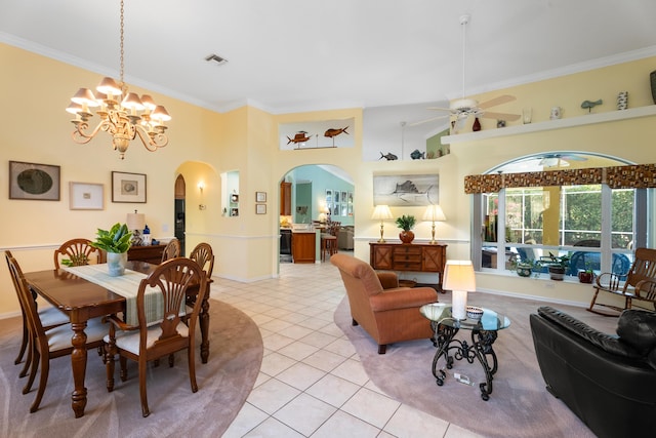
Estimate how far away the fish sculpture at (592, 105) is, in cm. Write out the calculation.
Edges: (580, 105), (602, 103)
Real size ≈ 32.7 cm
Size in pixels = √((602 − 580)² + (105 − 103)²) = 22 px
Focal length ≈ 300 px
Distance = focal length × real size ÷ size in pixels = 300 × 32.7 ÷ 22 = 445.9 cm
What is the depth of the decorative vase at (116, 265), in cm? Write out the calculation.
Edges: (114, 252), (114, 276)
Real size ≈ 23.0 cm
Size in pixels = 276 − 252 = 24 px
Distance = focal length × real size ÷ size in pixels = 300 × 23.0 ÷ 24 = 287.5 cm
